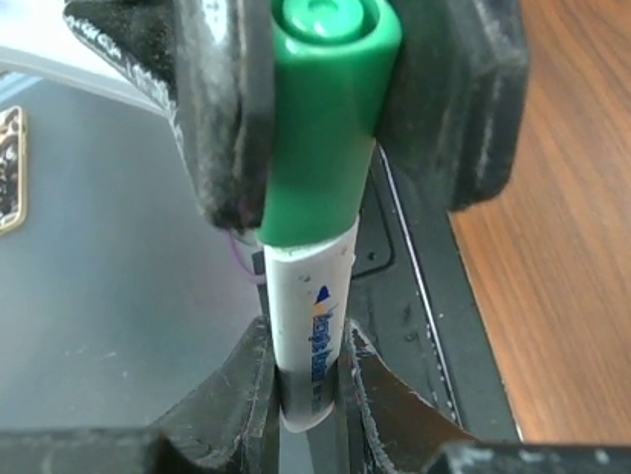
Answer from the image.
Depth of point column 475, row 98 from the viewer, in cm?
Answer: about 4.8 centimetres
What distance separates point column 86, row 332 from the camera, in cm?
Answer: about 55.9 centimetres
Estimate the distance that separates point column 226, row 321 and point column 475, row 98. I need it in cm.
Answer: about 46.7 centimetres
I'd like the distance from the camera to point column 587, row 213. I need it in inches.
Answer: about 16.2 inches
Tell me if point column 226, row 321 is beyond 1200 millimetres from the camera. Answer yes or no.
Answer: no
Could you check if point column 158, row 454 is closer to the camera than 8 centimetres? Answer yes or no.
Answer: yes
